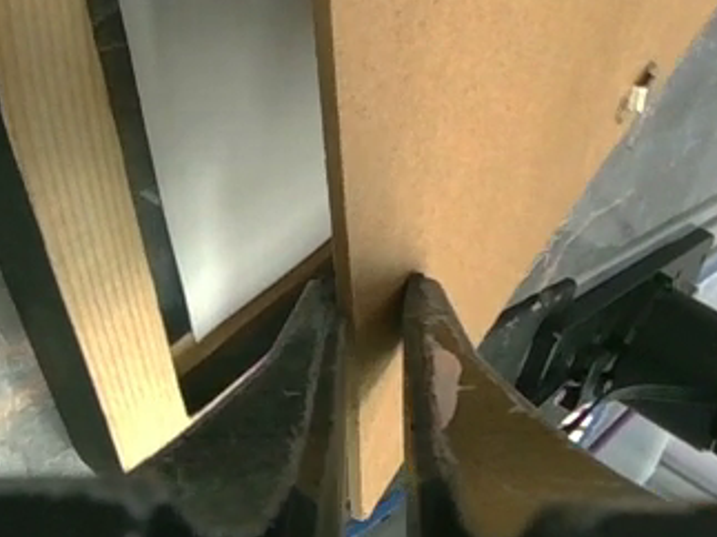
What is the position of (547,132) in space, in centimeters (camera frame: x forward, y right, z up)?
(19.0, 3.8, 2.8)

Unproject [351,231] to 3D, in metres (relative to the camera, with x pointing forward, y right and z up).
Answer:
(0.127, -0.001, 0.005)

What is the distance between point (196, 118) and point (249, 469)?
0.095 m

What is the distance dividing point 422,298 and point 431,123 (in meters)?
0.025

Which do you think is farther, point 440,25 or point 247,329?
point 247,329

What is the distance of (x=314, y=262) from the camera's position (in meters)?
0.221

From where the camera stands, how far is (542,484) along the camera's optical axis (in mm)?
77

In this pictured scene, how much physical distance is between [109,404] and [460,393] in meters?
0.093

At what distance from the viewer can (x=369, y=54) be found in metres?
0.116

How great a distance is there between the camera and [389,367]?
15.3 cm

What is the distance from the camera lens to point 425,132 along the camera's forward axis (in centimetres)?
13.8

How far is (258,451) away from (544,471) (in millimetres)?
25

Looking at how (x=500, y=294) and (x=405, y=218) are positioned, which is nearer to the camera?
(x=405, y=218)

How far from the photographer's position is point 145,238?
169 millimetres

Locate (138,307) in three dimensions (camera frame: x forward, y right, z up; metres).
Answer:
(0.167, -0.037, -0.006)

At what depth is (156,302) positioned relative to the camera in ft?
0.561

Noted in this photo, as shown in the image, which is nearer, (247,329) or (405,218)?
(405,218)

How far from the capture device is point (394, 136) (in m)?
0.129

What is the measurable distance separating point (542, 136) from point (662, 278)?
0.299 meters

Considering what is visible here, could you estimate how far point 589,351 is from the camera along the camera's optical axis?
429 mm

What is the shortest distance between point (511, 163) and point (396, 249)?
4.4cm
